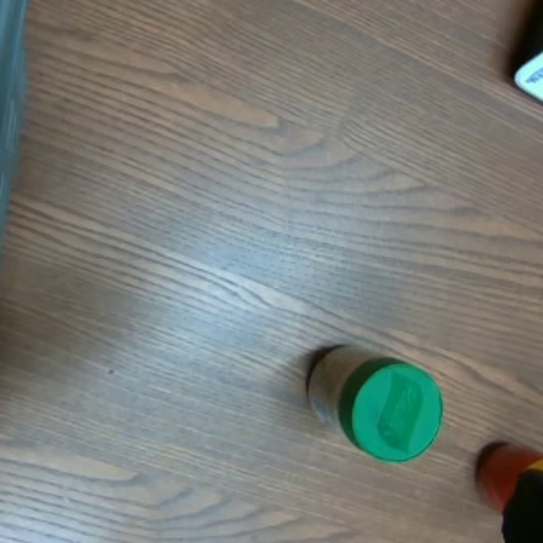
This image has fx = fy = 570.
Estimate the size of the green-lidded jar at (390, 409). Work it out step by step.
Real size ≈ 10.1 cm
Edges: (311, 370), (438, 433)
Apparent size = sqrt((438 - 311)^2 + (433 - 370)^2) = 142 px
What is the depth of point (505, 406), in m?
0.48
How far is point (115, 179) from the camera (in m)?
0.40
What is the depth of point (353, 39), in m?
0.43
